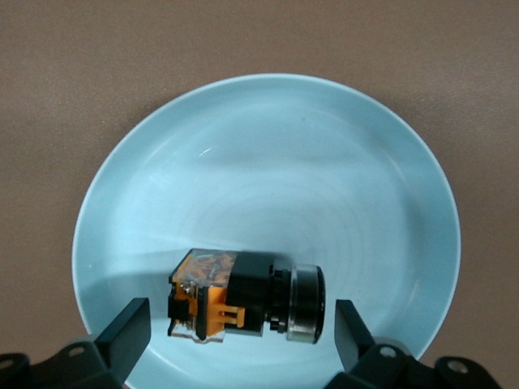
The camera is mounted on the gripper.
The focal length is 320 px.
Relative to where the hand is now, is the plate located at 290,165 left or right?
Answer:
right
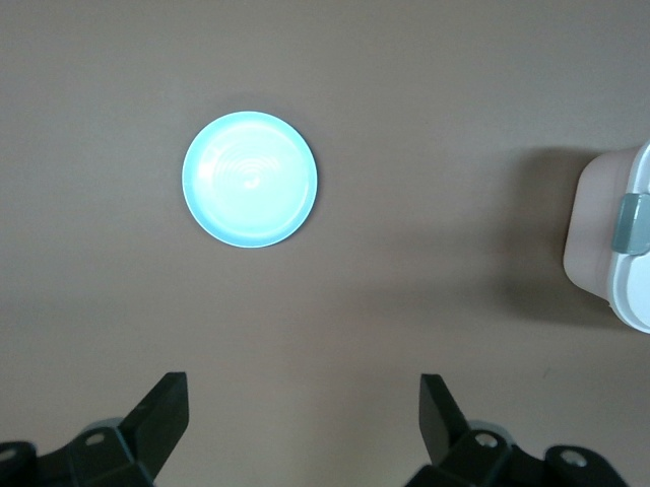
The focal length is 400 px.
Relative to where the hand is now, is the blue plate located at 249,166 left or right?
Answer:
left
